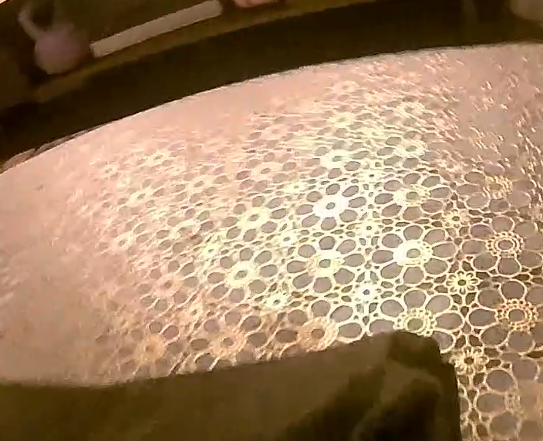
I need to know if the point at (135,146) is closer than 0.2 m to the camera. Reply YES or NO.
NO.
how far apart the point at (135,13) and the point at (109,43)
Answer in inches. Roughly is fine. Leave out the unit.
6
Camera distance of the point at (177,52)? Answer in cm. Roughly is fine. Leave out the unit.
182
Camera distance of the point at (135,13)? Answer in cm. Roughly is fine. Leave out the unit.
167
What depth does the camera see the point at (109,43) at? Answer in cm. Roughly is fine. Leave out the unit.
160
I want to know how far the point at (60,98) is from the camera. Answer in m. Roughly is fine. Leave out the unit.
1.92
